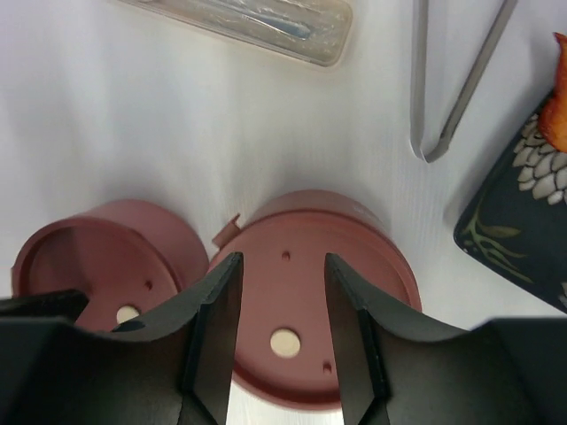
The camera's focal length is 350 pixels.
1. Compared with the lid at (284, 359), is the food on the right or the left in the picture?
right
2. Which side of the image would the black patterned tray at (510, 227) move toward on its way to the lid, the left or the right?
left
3. Which way does the black patterned tray at (510, 227) have to go in the picture to reach the food? Up or down?
up
4. Looking at the picture, is the lid down or up from the black patterned tray at (510, 227)? Just say which.
down
